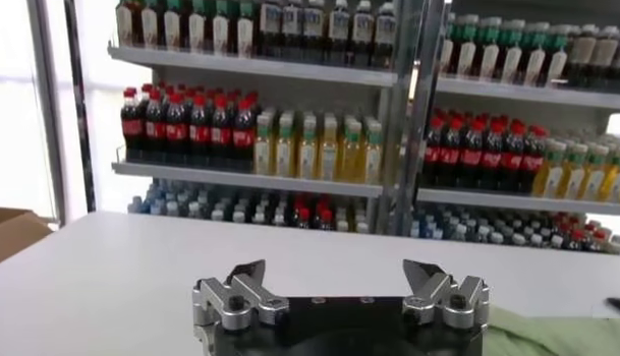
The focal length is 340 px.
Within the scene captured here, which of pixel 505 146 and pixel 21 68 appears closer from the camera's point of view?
pixel 505 146

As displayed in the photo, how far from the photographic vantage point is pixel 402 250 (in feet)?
1.833

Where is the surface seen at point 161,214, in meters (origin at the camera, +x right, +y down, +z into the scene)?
(-0.514, 0.126, 1.165)

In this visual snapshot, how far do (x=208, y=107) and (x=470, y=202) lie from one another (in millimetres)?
933

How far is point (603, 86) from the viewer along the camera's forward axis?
1075 mm

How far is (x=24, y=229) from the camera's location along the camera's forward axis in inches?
68.01

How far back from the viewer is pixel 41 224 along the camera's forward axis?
1811 millimetres

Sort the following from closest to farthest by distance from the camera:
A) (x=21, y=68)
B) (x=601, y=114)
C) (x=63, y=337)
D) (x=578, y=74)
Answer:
(x=63, y=337) → (x=578, y=74) → (x=601, y=114) → (x=21, y=68)

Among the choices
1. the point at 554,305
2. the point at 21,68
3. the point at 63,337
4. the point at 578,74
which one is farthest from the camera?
the point at 21,68

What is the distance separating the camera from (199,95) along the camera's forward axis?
3.673 feet

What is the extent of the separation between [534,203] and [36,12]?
2258mm

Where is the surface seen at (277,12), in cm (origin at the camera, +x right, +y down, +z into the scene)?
(-9.9, -50.2, 102.2)

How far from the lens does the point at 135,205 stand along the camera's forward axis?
119.4cm

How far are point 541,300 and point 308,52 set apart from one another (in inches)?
35.04

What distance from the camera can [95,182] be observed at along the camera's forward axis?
1.071 meters

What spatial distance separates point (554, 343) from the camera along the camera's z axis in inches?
14.51

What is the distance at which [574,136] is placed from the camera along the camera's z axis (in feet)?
4.120

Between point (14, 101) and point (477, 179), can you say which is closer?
point (477, 179)

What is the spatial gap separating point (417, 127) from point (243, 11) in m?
0.632

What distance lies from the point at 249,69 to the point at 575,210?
1.196 metres

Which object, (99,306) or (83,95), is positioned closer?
(99,306)

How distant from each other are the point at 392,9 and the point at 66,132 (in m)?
1.718

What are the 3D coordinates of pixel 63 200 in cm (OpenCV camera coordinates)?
(-136.5, 12.8, 186.9)
